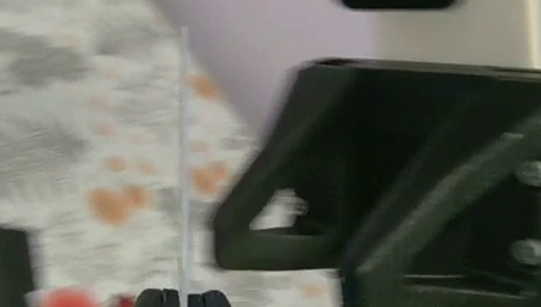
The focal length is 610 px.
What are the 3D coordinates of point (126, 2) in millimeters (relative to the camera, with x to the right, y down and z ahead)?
(-199, -209, 811)

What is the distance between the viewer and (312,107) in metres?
0.18

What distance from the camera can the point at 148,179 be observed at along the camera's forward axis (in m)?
0.61

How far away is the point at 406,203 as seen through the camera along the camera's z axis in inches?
5.54

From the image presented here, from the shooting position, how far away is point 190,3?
2.947 ft

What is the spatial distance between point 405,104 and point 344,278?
0.07 metres

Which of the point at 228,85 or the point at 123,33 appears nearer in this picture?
the point at 123,33

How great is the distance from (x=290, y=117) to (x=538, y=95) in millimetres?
62

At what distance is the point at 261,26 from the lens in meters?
0.85

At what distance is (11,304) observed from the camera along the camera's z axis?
42.5 cm

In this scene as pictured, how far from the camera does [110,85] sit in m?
0.67

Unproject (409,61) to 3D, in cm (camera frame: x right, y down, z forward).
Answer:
(4.4, -3.0, 20.5)

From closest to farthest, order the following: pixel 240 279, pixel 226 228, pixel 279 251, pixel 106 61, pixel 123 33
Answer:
pixel 226 228 < pixel 279 251 < pixel 240 279 < pixel 106 61 < pixel 123 33

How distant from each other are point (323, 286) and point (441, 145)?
578 mm

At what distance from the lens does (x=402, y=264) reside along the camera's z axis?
13.7cm

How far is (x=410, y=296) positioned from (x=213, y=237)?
1.85 inches

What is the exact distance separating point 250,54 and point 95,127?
0.32 m

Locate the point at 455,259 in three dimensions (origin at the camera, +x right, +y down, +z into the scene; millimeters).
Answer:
(48, 28, 173)

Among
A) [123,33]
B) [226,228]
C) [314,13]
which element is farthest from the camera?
[314,13]

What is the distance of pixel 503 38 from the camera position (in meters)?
0.19

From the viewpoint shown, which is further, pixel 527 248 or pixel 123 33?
pixel 123 33

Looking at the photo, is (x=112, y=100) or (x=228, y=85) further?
(x=228, y=85)
